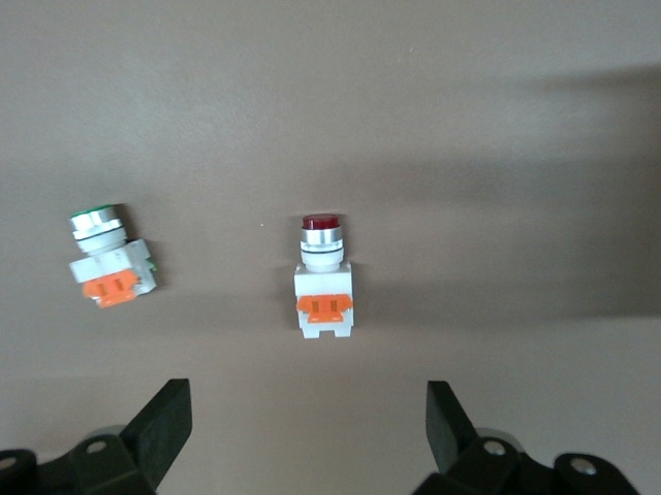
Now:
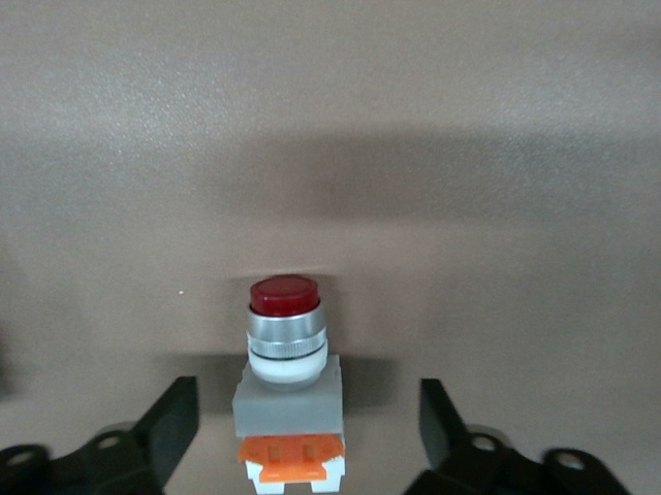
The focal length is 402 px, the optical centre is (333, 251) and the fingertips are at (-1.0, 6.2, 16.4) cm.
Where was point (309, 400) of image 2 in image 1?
[334, 275]
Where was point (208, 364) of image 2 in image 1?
[277, 267]
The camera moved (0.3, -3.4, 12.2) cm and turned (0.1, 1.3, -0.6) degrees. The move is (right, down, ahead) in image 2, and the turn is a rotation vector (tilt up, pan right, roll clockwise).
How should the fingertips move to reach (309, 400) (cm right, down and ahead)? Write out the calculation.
Match in image 1: (334, 275)
Lens distortion: small
Corrected for the turn = (334, 275) rotated by (-0.1, -1.3, 0.6) degrees = (325, 276)
Disparity in y = 276 - 400 = -124 px
Pixels from centre = 276 - 251 = 25 px
Depth = (focal length * move down - pixels from centre * move ahead) / disparity = (402 * (-3.4) - 25 * 12.2) / (-124) = (-1366.8 - 305) / (-124) = -1671.8 / (-124) = 13.5 cm
Right of the camera = (x - centre x) * depth / focal length = (309 - 333) * 13.5 / 402 = -0.8 cm
Down from the camera = (y - centre y) * depth / focal length = (400 - 251) * 13.5 / 402 = 5.0 cm
Offset = (right, down, depth) - fingertips = (-0.8, 5.0, 13.5) - (-1.0, 6.2, 16.4) = (0.2, -1.2, -2.9) cm
If I closed now, would that point be between the fingertips? maybe
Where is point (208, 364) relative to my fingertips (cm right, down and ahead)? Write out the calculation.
Match in image 1: (277, 267)
Lens distortion: small
Corrected for the turn = (277, 267) rotated by (-0.1, -1.3, 0.6) degrees = (267, 267)
Disparity in y = 267 - 364 = -97 px
Pixels from centre = 267 - 251 = 16 px
Depth = (focal length * move down - pixels from centre * move ahead) / disparity = (402 * (-3.4) - 16 * 12.2) / (-97) = (-1366.8 - 195.2) / (-97) = -1562 / (-97) = 16.1 cm
Right of the camera = (x - centre x) * depth / focal length = (208 - 333) * 16.1 / 402 = -5.0 cm
Down from the camera = (y - centre y) * depth / focal length = (364 - 251) * 16.1 / 402 = 4.5 cm
Offset = (right, down, depth) - fingertips = (-5.0, 4.5, 16.1) - (-1.0, 6.2, 16.4) = (-4.0, -1.7, -0.3) cm
If I closed now, would that point be between the fingertips? maybe
